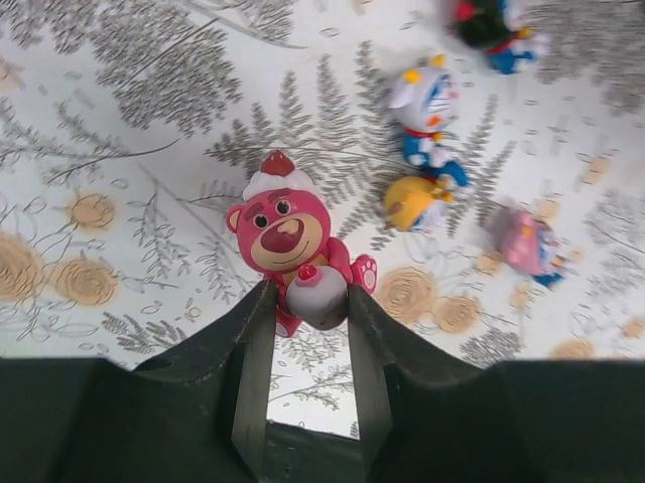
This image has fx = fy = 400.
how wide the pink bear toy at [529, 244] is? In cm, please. It's about 2.9 cm across.
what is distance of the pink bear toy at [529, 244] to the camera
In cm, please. 20.6 cm, roughly.
